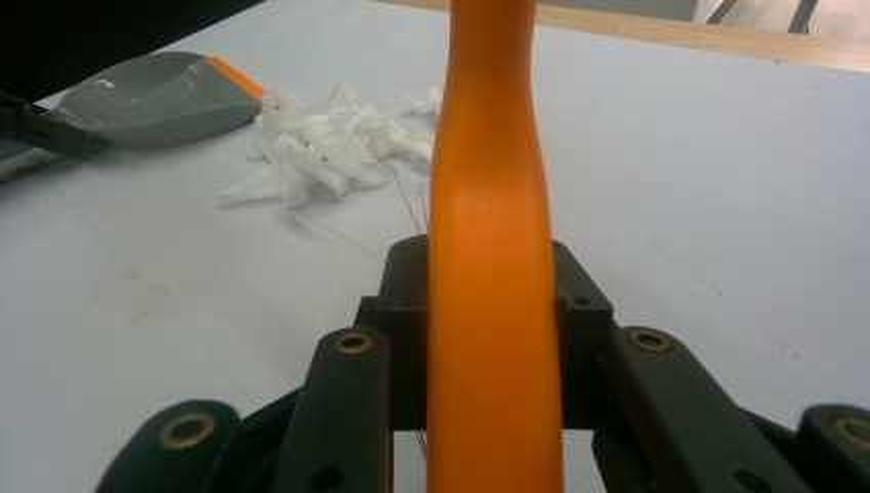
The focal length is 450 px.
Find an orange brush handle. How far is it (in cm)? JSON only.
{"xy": [493, 344], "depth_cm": 7.4}
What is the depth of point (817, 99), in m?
0.284
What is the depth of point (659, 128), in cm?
28.7
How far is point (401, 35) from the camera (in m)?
0.455
